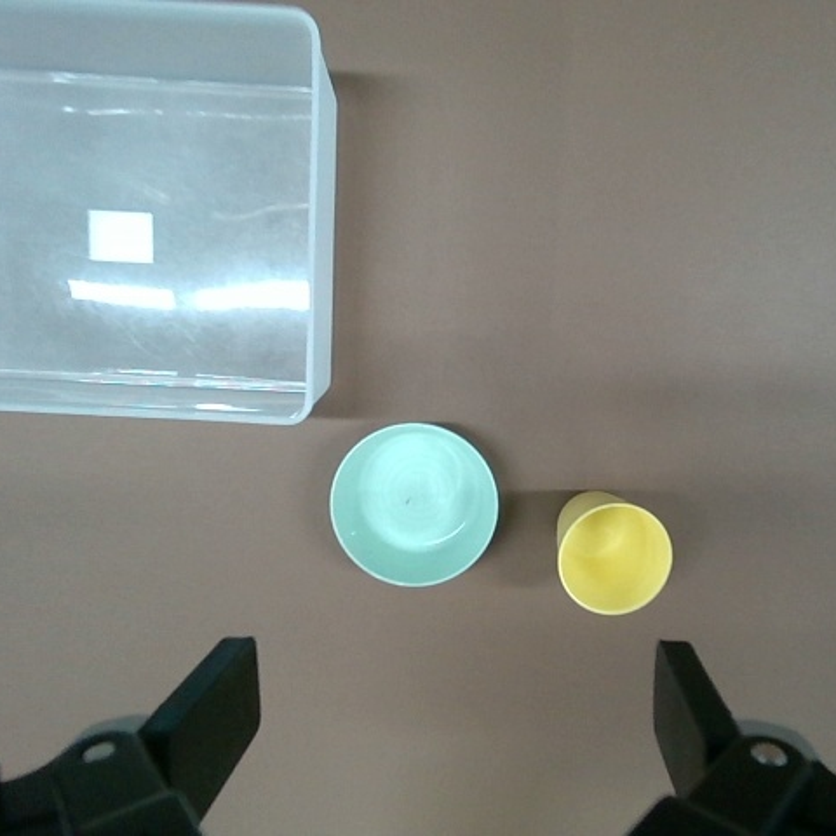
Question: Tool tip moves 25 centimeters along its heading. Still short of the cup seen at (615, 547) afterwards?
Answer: Yes.

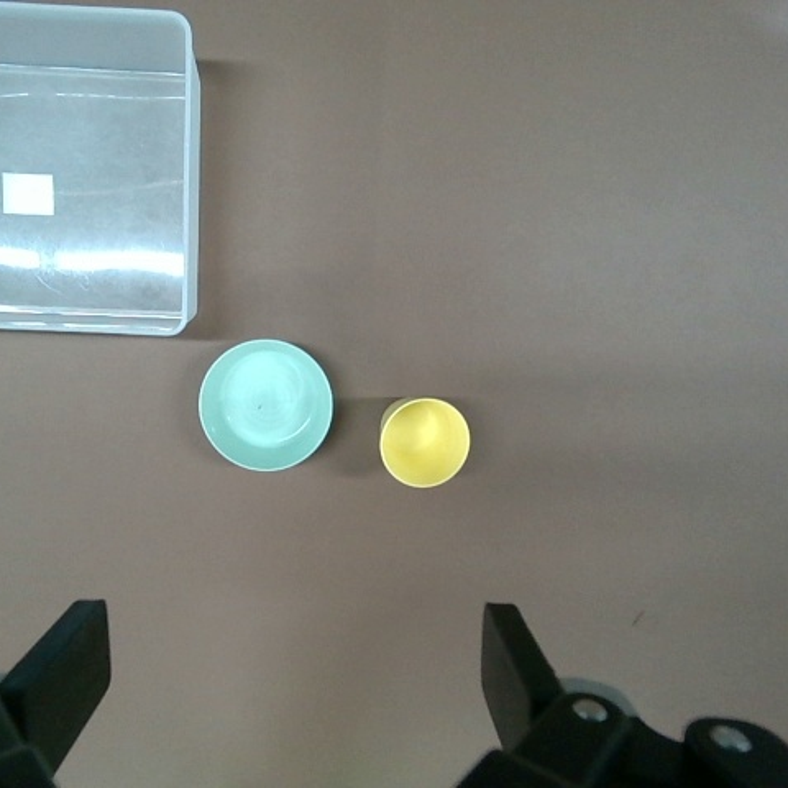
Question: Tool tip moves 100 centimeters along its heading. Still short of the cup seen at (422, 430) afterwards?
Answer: No.

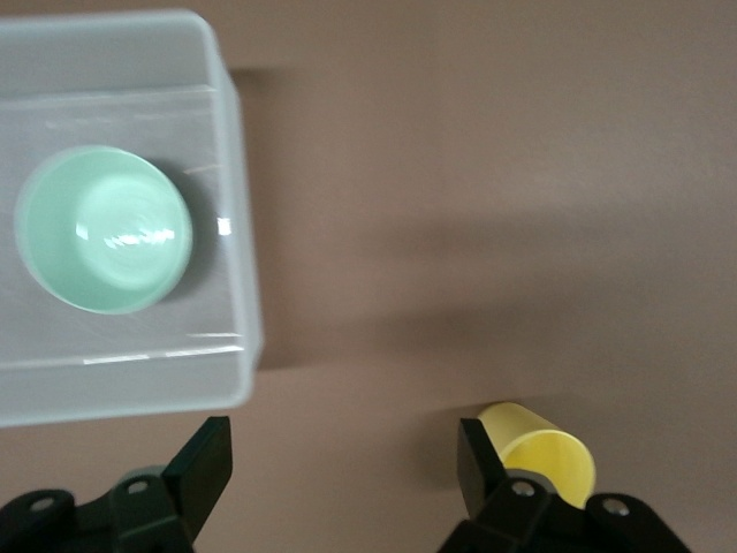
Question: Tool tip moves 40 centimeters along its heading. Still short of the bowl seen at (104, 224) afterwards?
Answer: No.

